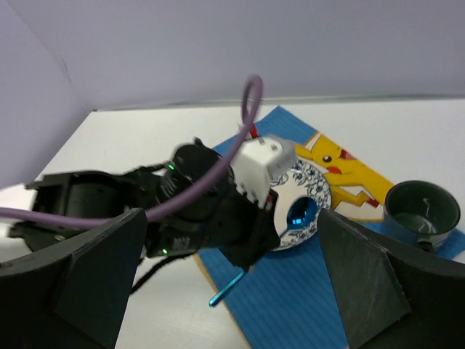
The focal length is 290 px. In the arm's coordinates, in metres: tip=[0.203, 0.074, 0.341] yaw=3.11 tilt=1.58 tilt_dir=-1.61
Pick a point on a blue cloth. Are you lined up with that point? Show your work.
Blue cloth: pixel (283, 307)
Going straight down, the gripper lands at: (293, 346)
Offset right in the image ≈ -0.008 m
Offset up in the image ≈ 0.052 m
Image right, in the arm's axes = (cos(yaw), sin(yaw)) = (cos(3.11), sin(3.11)) = (-1.000, 0.032)
Image up, in the arm's axes = (-sin(yaw), cos(yaw)) = (-0.032, -1.000)
Move = offset right × image right + offset up × image up = -0.008 × (-1.000, 0.032) + 0.052 × (-0.032, -1.000) = (0.006, -0.052) m
Goal = tip + move = (0.203, 0.074) + (0.006, -0.052) = (0.209, 0.022) m
Distance to move = √(0.006² + (-0.052)²) = 0.052 m
Lined up (within 0.02 m)? 0.052 ≥ 0.02, so no
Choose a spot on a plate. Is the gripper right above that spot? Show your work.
Plate: pixel (304, 183)
Going straight down, the gripper lands at: (293, 346)
Offset right in the image ≈ 0.058 m
Offset up in the image ≈ 0.276 m
Image right, in the arm's axes = (cos(yaw), sin(yaw)) = (cos(3.11), sin(3.11)) = (-1.000, 0.032)
Image up, in the arm's axes = (-sin(yaw), cos(yaw)) = (-0.032, -1.000)
Move = offset right × image right + offset up × image up = 0.058 × (-1.000, 0.032) + 0.276 × (-0.032, -1.000) = (-0.067, -0.274) m
Goal = tip + move = (0.203, 0.074) + (-0.067, -0.274) = (0.136, -0.200) m
Distance to move = √((-0.067)² + (-0.274)²) = 0.282 m
Lined up (within 0.02 m)? 0.282 ≥ 0.02, so no
